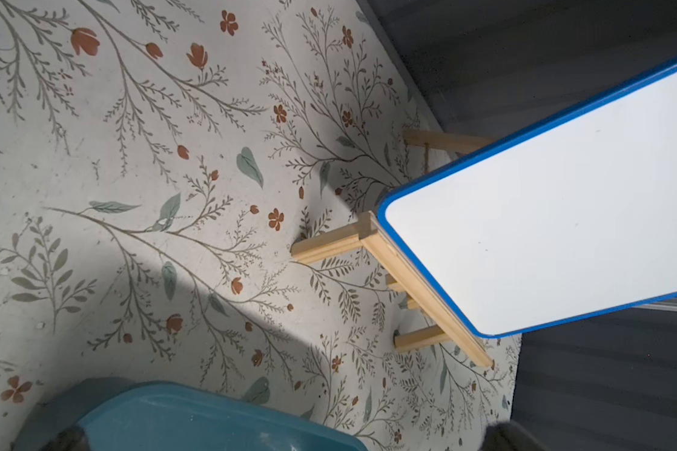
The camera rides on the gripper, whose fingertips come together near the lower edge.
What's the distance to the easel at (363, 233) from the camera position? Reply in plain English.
It's about 27.6 cm away.
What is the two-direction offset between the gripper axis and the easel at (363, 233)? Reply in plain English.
Go 5.5 cm right and 4.8 cm down.
